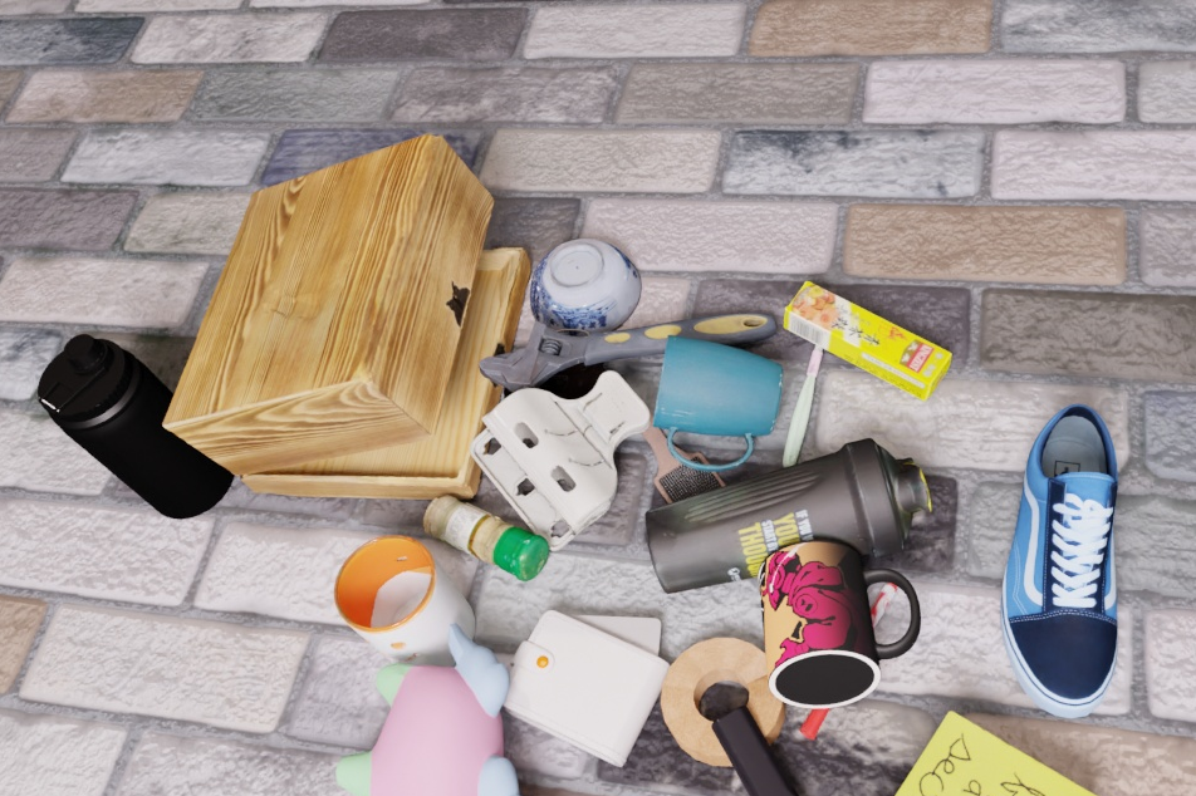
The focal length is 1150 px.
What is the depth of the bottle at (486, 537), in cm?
98.9
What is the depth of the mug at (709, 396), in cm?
99.4
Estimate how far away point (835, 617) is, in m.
0.82
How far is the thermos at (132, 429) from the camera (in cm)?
101.8
